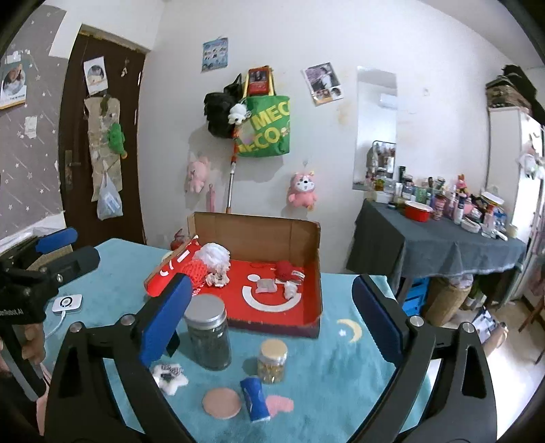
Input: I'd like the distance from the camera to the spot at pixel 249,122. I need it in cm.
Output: That's 112.5 cm.
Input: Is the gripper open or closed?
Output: The gripper is open.
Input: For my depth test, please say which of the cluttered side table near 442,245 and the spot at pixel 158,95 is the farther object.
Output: It's the spot at pixel 158,95.
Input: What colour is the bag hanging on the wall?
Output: Mostly green
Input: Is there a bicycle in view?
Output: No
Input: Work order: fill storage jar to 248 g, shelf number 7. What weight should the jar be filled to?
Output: 248 g
